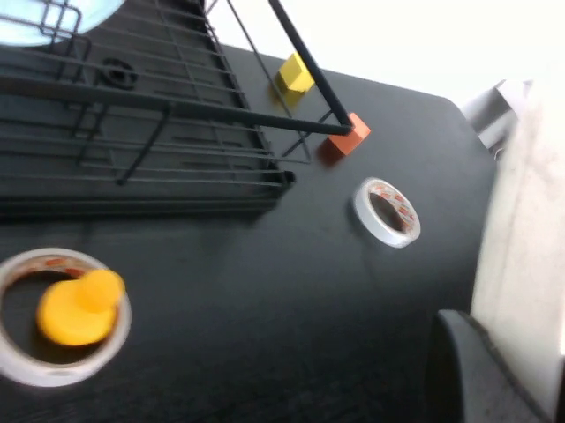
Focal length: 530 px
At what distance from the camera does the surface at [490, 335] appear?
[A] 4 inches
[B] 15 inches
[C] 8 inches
A

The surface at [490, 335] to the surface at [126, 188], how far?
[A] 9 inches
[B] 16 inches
B

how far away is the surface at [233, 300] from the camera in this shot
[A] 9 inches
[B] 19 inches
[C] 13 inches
B

